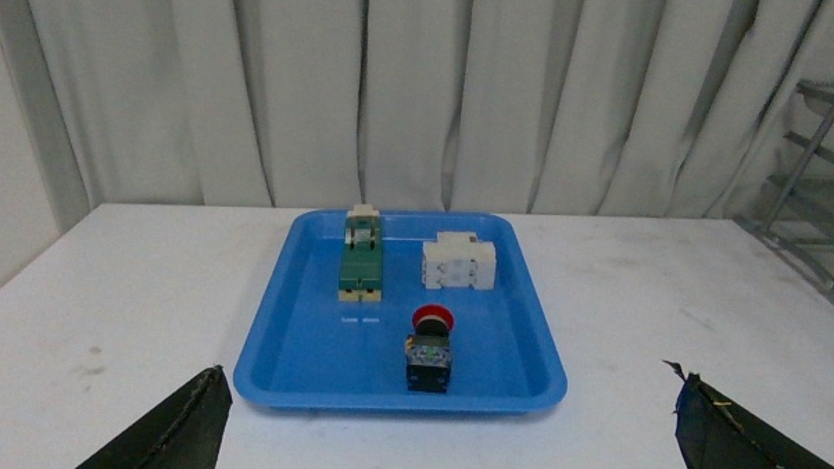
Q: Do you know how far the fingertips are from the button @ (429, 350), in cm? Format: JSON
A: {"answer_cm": 35.9}
